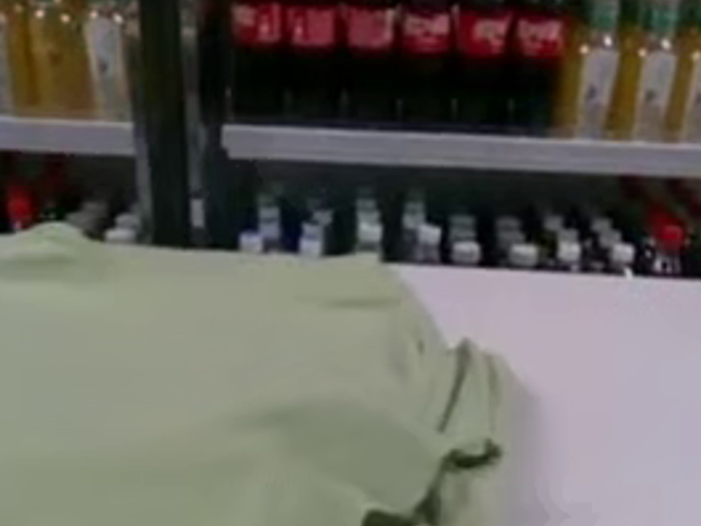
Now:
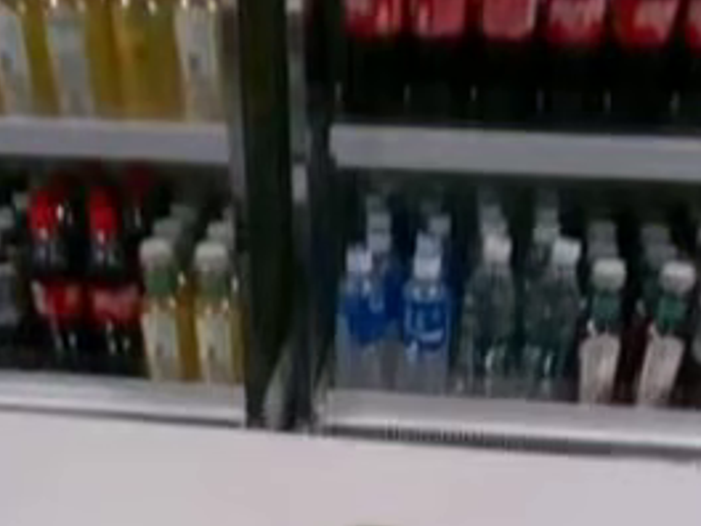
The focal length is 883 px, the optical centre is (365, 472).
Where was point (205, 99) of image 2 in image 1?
[113, 99]
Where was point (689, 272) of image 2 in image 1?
[533, 250]
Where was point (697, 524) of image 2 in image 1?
[449, 295]
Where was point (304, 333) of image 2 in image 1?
hidden
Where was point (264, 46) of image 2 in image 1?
[164, 48]
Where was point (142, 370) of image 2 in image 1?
hidden
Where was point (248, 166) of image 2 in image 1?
[151, 154]
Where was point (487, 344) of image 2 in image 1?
hidden
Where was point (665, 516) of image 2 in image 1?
[428, 291]
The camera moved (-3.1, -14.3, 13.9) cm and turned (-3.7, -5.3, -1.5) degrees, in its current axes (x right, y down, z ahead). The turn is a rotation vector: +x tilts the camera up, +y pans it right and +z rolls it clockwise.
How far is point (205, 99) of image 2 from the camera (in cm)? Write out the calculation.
Same point in image 1: (113, 99)
Lens distortion: small
With the camera's turn undone = (113, 99) rotated by (3.7, 5.3, 1.5) degrees = (204, 33)
Shift in y = 33 - 99 = -66 px
Pixels from centre = 33 - 472 = -439 px
Depth = (focal length × move down - pixels from centre × move ahead) / shift = (883 × (-14.3) - (-439) × 13.9) / (-66) = (-12626.9 - (-6102.1)) / (-66) = -6524.8 / (-66) = 98.9 cm
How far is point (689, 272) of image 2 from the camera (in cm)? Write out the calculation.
Same point in image 1: (533, 250)
Lens distortion: small
With the camera's turn undone = (533, 250) rotated by (3.7, 5.3, 1.5) degrees = (630, 188)
Shift in y = 188 - 272 = -84 px
Pixels from centre = 188 - 472 = -284 px
Depth = (focal length × move down - pixels from centre × move ahead) / shift = (883 × (-14.3) - (-284) × 13.9) / (-84) = (-12626.9 - (-3947.6)) / (-84) = -8679.3 / (-84) = 103.3 cm
